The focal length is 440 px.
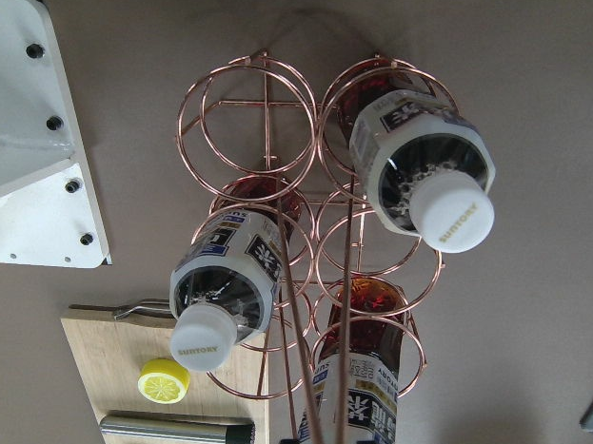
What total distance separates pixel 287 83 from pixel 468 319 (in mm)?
328

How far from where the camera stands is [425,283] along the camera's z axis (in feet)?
1.547

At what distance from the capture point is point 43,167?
372 millimetres

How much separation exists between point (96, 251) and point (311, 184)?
0.777ft

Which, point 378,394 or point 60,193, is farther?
point 60,193

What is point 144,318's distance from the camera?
52.2 cm

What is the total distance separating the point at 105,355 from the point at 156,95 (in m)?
0.343

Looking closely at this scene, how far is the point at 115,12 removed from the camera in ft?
1.157

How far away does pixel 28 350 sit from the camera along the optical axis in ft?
1.903

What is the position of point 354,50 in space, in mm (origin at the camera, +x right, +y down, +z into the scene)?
(46, -137, 355)

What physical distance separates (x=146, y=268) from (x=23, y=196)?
0.456ft

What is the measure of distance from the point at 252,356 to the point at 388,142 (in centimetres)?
37.1

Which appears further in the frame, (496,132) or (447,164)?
(496,132)

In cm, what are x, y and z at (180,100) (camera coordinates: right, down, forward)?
(-10.1, -10.6, 38.7)

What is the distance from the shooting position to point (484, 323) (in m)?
0.494

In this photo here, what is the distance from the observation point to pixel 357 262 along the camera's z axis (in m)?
0.462

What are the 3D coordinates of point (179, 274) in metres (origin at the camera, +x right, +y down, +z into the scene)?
(-0.069, 0.031, 0.261)

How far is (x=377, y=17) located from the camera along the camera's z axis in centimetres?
34.1

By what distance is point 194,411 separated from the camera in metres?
0.595

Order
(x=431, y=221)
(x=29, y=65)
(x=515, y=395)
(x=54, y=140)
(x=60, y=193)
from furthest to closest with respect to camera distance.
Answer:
(x=515, y=395)
(x=60, y=193)
(x=54, y=140)
(x=29, y=65)
(x=431, y=221)

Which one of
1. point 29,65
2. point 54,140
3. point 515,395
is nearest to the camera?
point 29,65

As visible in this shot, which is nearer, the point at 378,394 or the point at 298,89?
the point at 378,394

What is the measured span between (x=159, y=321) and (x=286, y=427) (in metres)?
0.248
